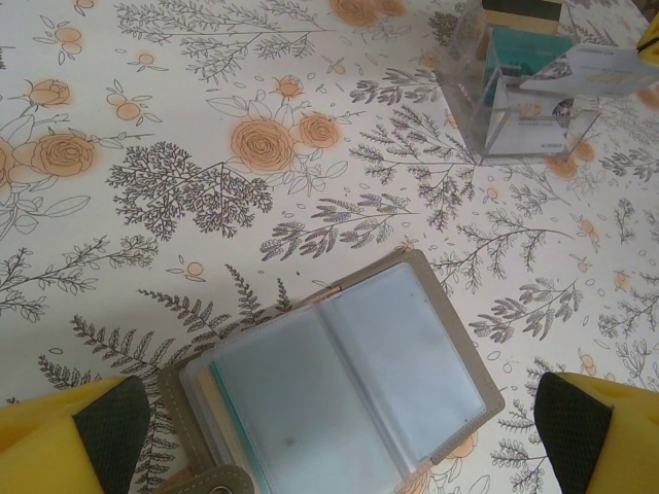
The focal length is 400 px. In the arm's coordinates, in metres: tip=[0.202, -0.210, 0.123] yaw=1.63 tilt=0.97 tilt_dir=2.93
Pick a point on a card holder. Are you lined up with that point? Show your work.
Card holder: pixel (340, 381)
Going straight down, the gripper lands at: (261, 420)
Gap right in the picture ≈ 0.037 m
Gap up in the picture ≈ 0.018 m
Picture right, in the arm's axes = (cos(yaw), sin(yaw)) = (cos(1.63), sin(1.63)) = (-0.059, 0.998)
Picture up, in the arm's axes = (-sin(yaw), cos(yaw)) = (-0.998, -0.059)
Move = gap right * picture right + gap up * picture up = 0.037 * (-0.059, 0.998) + 0.018 * (-0.998, -0.059) = (-0.020, 0.036) m
New position = tip + move = (0.202, -0.210) + (-0.020, 0.036) = (0.182, -0.174) m
Length of the move = sqrt((-0.020)^2 + 0.036^2) = 0.041 m
Lined up (within 0.02 m)? 0.041 >= 0.02, so no
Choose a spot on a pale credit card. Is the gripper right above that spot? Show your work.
Pale credit card: pixel (601, 71)
Going straight down, the gripper lands at: (261, 420)
Gap right in the picture ≈ 0.193 m
Gap up in the picture ≈ 0.206 m
Picture right, in the arm's axes = (cos(yaw), sin(yaw)) = (cos(1.63), sin(1.63)) = (-0.059, 0.998)
Picture up, in the arm's axes = (-sin(yaw), cos(yaw)) = (-0.998, -0.059)
Move = gap right * picture right + gap up * picture up = 0.193 * (-0.059, 0.998) + 0.206 * (-0.998, -0.059) = (-0.217, 0.180) m
New position = tip + move = (0.202, -0.210) + (-0.217, 0.180) = (-0.015, -0.030) m
Length of the move = sqrt((-0.217)^2 + 0.180^2) = 0.282 m
Lined up (within 0.02 m)? 0.282 >= 0.02, so no
